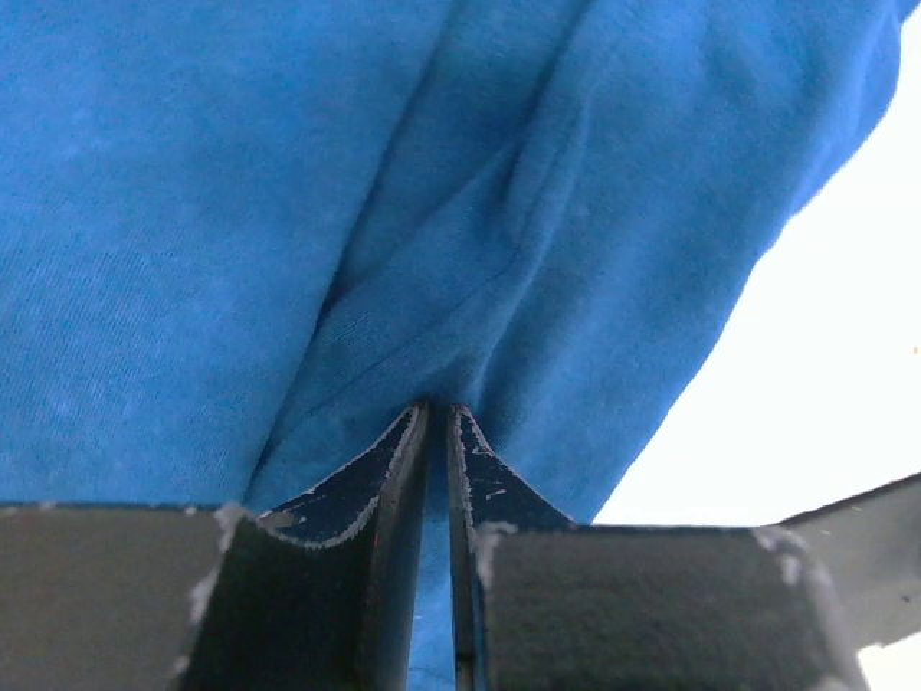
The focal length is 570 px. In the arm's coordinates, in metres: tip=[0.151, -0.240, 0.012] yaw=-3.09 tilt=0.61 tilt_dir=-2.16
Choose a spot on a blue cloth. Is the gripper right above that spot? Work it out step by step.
Blue cloth: pixel (292, 219)
Going straight down, the gripper lands at: (433, 412)
Gap right in the image ≈ -0.030 m
Gap up in the image ≈ 0.052 m
Image right, in the arm's axes = (cos(yaw), sin(yaw)) = (cos(-3.09), sin(-3.09)) = (-0.999, -0.052)
Image up, in the arm's axes = (-sin(yaw), cos(yaw)) = (0.052, -0.999)
Move = gap right × image right + gap up × image up = -0.030 × (-0.999, -0.052) + 0.052 × (0.052, -0.999) = (0.033, -0.050) m
New position = tip + move = (0.151, -0.240) + (0.033, -0.050) = (0.184, -0.290) m
Distance to move = √(0.033² + (-0.050)²) = 0.060 m
Lined up (within 0.02 m)? 0.060 ≥ 0.02, so no
